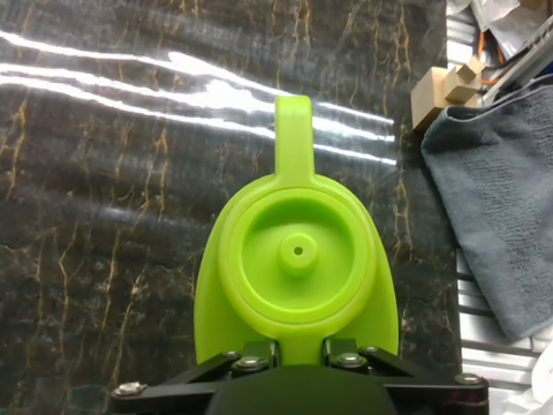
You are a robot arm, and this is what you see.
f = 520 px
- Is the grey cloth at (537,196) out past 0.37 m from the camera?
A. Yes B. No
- A.
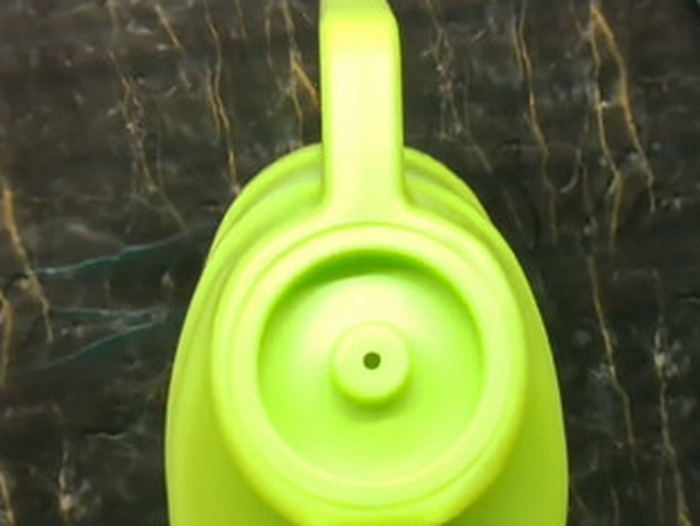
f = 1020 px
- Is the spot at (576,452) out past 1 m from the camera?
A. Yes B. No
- B.
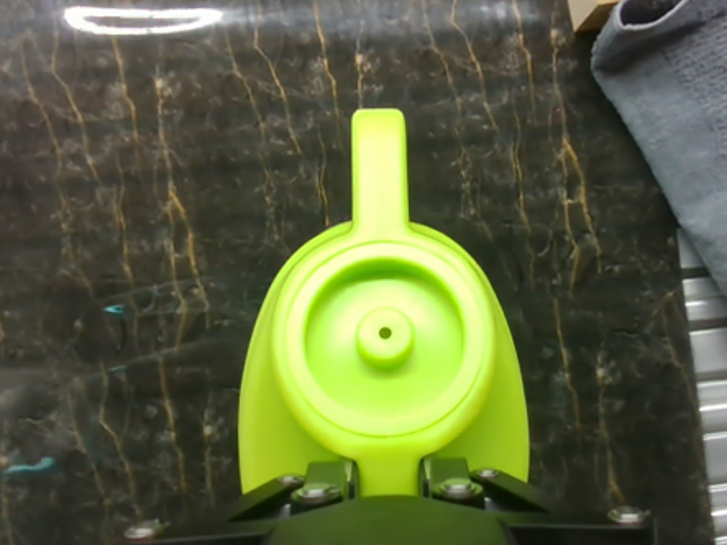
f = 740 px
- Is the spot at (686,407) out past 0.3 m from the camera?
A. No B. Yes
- B.
